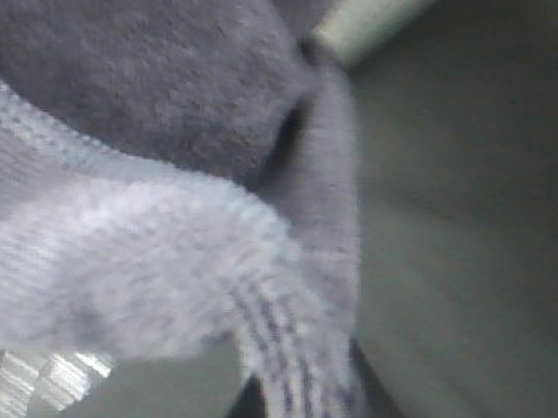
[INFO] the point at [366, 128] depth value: 51.8cm.
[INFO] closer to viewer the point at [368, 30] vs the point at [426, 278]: The point at [426, 278].
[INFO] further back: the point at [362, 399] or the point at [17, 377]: The point at [17, 377].
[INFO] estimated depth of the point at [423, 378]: 41.3cm.
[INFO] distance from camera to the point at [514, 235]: 43.4cm.
